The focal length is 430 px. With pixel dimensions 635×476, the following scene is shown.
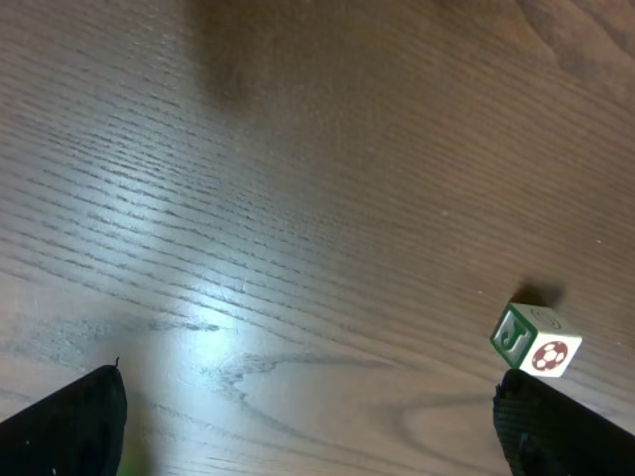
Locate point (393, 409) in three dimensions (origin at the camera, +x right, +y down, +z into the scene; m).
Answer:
(0.049, 0.110, 0.276)

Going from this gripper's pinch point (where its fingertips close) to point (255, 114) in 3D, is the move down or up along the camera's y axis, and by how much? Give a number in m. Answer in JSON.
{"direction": "up", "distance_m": 0.087}

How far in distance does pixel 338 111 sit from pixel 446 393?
7.66 inches

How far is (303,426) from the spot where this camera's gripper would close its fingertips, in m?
0.19

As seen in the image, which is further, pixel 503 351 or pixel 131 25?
pixel 503 351

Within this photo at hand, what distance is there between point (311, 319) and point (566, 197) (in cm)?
15.2

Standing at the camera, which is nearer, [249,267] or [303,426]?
[249,267]

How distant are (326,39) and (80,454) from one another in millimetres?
163

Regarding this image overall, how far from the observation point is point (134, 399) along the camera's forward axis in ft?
0.78

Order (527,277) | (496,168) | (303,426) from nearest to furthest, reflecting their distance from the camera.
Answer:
(496,168)
(527,277)
(303,426)

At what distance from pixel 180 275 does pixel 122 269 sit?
0.088 feet

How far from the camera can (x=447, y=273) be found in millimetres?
237

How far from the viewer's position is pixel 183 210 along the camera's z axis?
0.20 m

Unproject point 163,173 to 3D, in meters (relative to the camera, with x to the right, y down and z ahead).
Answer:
(-0.068, -0.028, 0.187)

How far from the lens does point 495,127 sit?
0.21 meters

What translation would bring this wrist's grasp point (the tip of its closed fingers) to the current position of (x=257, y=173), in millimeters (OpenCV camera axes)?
(-25, -63, 100)

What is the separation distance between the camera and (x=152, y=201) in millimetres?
192

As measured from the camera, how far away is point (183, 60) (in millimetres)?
170

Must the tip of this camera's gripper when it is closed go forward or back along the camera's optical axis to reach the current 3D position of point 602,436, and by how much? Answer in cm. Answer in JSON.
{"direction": "back", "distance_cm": 3.0}

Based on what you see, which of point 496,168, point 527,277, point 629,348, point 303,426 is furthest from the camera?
point 629,348

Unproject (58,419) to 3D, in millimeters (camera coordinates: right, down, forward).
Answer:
(-43, 30, 71)

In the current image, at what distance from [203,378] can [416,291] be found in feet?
0.42

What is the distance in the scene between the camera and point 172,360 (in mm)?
230

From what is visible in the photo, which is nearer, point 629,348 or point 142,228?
point 142,228

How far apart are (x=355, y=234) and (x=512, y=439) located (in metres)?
0.14

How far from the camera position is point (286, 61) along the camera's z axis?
0.18 m

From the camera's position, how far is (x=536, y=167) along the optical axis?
0.22 m
